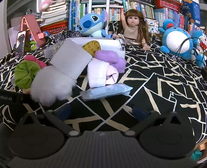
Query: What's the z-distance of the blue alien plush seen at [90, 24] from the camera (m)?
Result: The depth is 0.428m.
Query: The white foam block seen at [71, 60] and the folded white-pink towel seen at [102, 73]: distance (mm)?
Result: It's about 61mm.
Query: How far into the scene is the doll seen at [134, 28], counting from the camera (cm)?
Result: 45.1cm or so.
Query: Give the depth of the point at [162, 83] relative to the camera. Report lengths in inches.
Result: Roughly 8.4in.
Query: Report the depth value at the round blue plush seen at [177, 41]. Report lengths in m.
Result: Around 0.366m.
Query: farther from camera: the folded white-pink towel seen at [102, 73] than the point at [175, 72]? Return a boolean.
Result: False
